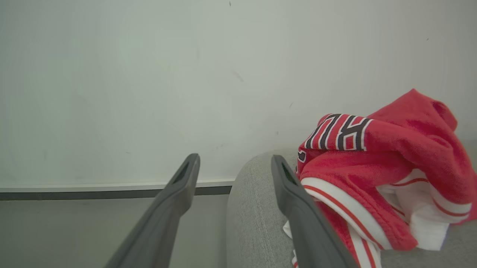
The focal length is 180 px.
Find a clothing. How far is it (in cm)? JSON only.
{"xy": [386, 175], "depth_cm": 14.7}
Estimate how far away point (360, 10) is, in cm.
43.1
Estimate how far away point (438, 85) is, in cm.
54.2
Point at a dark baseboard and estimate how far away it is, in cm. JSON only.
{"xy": [221, 190], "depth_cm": 69.5}
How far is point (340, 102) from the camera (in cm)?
55.5
